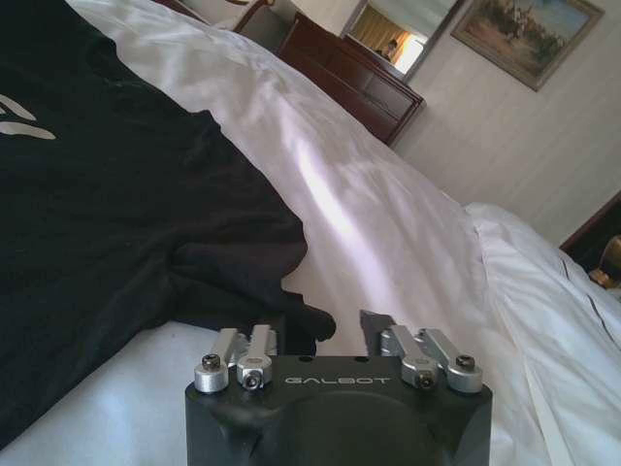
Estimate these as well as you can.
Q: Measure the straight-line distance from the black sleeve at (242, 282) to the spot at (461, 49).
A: 3.32 m
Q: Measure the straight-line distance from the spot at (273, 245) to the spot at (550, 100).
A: 3.28 m
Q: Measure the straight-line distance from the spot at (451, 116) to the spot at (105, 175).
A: 3.24 m
